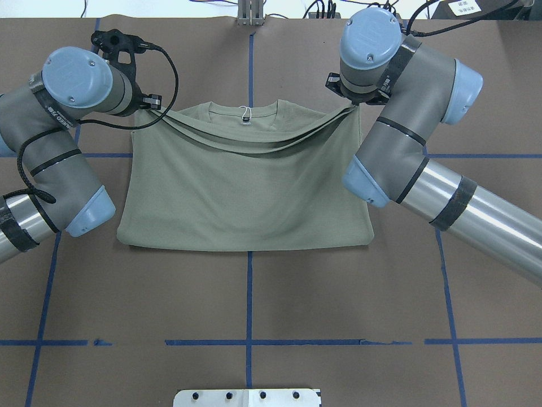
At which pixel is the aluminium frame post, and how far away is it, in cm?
(250, 12), 99.0 cm
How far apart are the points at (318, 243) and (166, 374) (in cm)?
38.6
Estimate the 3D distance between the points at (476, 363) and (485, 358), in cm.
2.7
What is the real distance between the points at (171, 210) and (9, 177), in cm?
37.6
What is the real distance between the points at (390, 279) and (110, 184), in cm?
62.8
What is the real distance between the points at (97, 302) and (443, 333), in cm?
68.0
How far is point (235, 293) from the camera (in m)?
0.790
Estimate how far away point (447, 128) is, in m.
0.930
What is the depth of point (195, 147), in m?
0.884
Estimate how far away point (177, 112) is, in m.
0.926
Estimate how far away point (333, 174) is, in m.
0.865
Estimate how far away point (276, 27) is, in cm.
102.9
